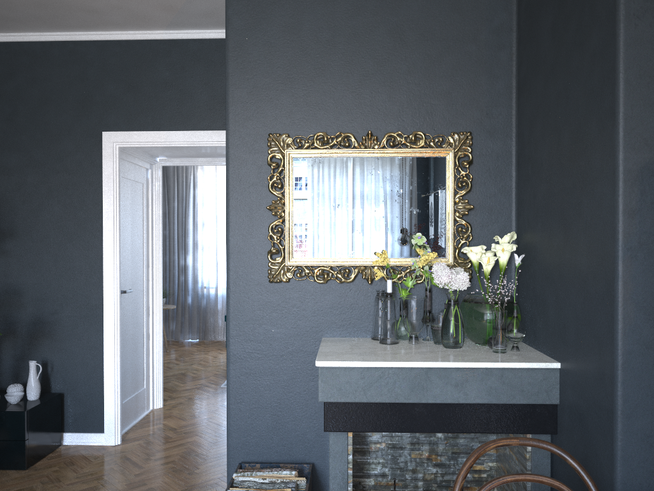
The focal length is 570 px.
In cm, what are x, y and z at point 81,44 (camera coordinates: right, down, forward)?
(-179, -153, 413)

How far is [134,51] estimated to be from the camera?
4.12m

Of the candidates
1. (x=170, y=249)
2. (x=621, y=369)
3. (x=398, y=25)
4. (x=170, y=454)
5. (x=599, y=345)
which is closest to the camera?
(x=621, y=369)

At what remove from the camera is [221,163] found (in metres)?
5.04

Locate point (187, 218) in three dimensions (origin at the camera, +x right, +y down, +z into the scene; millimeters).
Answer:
(-2155, -559, 8744)

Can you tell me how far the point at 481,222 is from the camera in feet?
9.55

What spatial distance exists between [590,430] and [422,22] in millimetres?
2075

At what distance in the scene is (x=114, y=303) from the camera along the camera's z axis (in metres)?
4.11

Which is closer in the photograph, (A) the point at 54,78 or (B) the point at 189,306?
(A) the point at 54,78

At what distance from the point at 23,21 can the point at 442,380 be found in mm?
3687

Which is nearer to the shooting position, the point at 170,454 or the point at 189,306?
the point at 170,454

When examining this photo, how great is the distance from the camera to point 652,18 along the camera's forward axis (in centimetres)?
179

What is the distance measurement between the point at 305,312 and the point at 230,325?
398mm

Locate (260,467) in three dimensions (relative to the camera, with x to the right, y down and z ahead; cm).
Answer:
(-34, 109, 291)

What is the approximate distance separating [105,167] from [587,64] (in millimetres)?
3266

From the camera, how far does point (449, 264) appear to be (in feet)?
9.46

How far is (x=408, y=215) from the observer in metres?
2.90

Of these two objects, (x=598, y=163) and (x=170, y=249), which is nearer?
(x=598, y=163)

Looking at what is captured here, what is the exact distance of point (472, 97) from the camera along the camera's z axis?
9.52ft

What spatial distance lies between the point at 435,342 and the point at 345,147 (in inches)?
42.4

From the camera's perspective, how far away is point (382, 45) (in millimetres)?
2917

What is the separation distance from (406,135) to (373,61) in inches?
16.7

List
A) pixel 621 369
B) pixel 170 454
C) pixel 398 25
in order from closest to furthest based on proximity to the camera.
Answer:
pixel 621 369 → pixel 398 25 → pixel 170 454
